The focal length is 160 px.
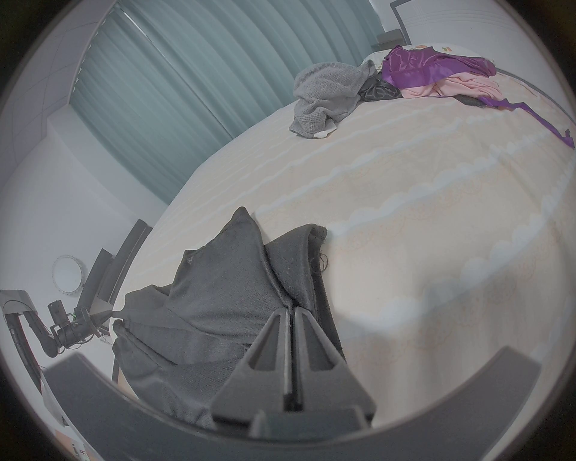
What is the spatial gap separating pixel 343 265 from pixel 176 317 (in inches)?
8.26

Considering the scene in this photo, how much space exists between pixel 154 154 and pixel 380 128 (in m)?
2.360

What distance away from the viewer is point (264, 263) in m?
0.126

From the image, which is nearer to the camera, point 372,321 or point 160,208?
point 372,321

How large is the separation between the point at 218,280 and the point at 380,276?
149 mm

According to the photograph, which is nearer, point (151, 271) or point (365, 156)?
point (365, 156)

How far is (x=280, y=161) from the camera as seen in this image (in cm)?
28.0

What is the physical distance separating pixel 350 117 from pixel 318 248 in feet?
0.980

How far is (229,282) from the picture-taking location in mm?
142

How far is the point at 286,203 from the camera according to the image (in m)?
0.189

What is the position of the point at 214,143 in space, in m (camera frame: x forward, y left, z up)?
(1.407, 0.769, 0.915)

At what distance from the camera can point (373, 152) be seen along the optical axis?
16.1 cm

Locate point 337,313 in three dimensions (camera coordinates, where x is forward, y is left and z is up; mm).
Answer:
(91, -33, -54)

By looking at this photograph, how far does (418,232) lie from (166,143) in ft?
7.249

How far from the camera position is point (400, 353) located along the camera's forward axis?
0.191 ft

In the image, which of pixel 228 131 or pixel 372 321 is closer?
pixel 372 321

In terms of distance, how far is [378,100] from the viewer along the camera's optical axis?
0.255 metres

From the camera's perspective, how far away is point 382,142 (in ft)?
0.538

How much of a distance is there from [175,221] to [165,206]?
2287mm

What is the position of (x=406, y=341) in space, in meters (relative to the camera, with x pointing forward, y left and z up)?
(0.060, -0.065, -0.061)

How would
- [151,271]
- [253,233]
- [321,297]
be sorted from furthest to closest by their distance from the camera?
[151,271]
[253,233]
[321,297]

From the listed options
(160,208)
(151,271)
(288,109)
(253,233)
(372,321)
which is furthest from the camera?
(160,208)

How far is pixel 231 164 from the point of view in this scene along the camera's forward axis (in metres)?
0.500
